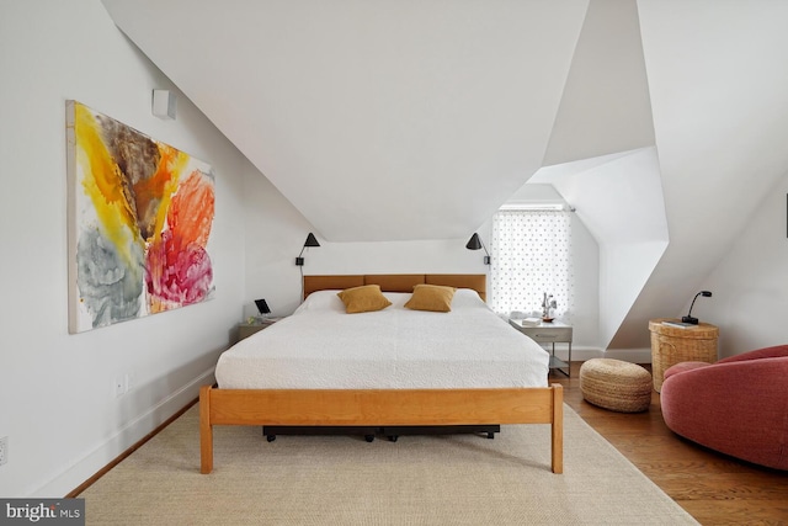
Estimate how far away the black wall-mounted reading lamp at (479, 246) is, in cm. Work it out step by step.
Endpoints: (472, 234), (489, 265)
Real span ≈ 37.8 cm
Span in the image = sqrt((489 - 472)^2 + (265 - 234)^2) = 35 px
Focal length ≈ 390 px
Depth = focal length * real span / span in the image = 390 * 37.8 / 35 = 421.2 cm
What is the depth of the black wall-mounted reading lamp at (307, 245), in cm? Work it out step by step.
Endpoints: (313, 233), (296, 266)
Real span ≈ 39.1 cm
Span in the image = sqrt((313 - 296)^2 + (266 - 233)^2) = 37 px
Depth = focal length * real span / span in the image = 390 * 39.1 / 37 = 412.1 cm
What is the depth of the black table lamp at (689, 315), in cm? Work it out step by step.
Endpoints: (705, 290), (688, 324)
Real span ≈ 33.0 cm
Span in the image = sqrt((705 - 688)^2 + (324 - 290)^2) = 38 px
Depth = focal length * real span / span in the image = 390 * 33.0 / 38 = 338.7 cm
